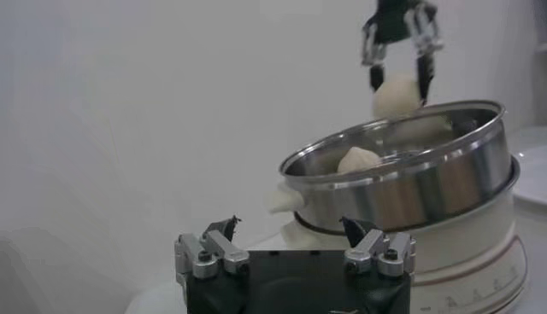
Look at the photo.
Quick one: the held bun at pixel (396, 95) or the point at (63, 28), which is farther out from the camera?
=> The point at (63, 28).
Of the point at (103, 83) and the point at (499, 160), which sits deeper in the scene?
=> The point at (103, 83).
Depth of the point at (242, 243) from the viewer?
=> 70.5 cm.
